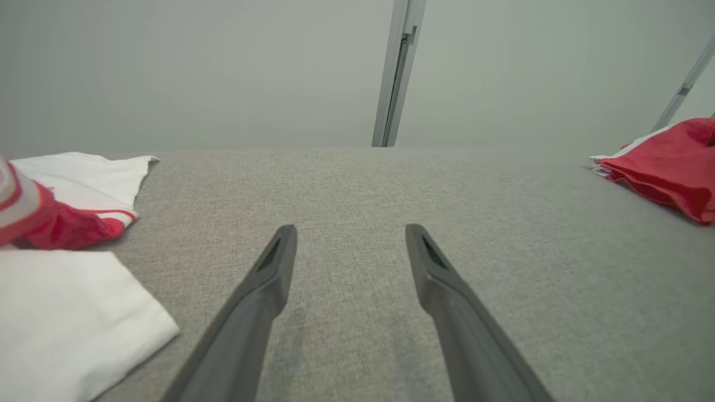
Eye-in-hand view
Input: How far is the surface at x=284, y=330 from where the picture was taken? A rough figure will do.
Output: About 12 cm.
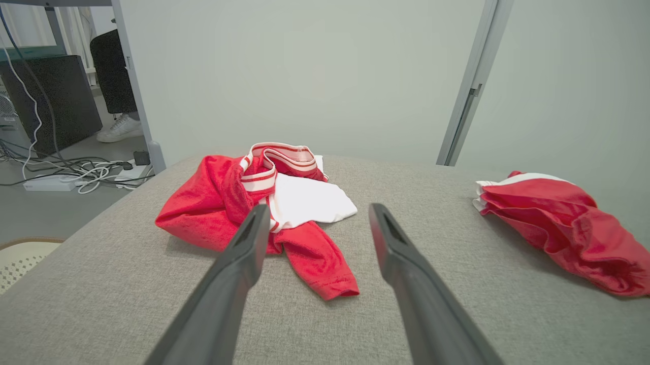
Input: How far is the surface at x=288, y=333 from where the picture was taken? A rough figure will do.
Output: About 19 cm.
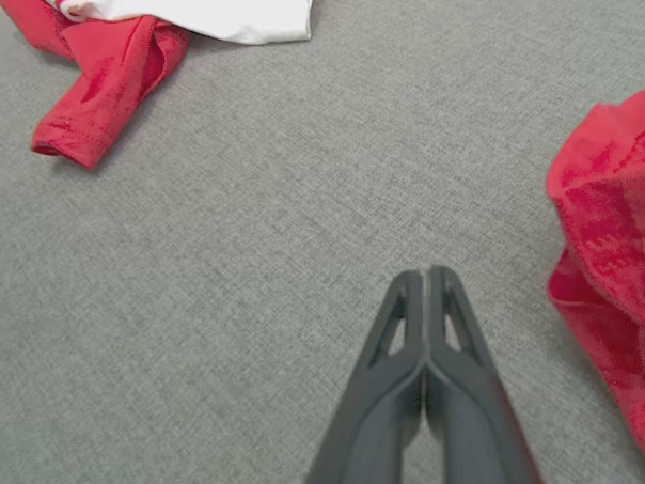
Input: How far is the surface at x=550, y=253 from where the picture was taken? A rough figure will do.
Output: About 15 cm.
